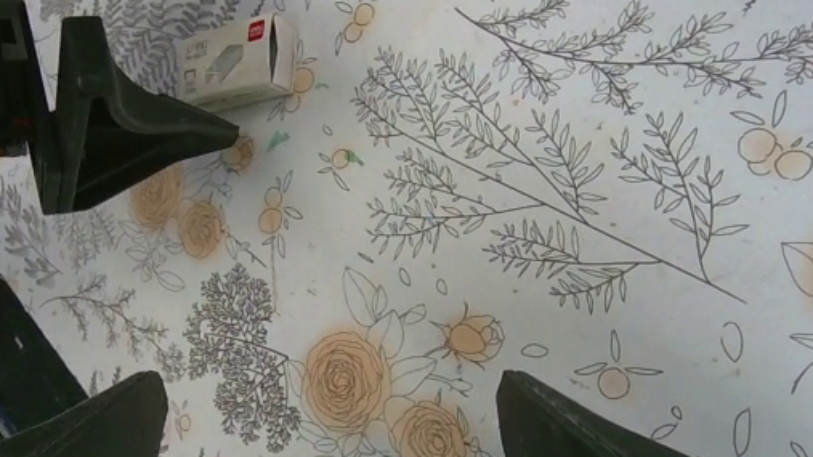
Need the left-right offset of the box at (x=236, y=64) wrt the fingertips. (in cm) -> left 4.1
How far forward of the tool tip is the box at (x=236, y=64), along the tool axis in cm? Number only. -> 16.6
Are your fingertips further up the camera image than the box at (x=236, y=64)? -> no
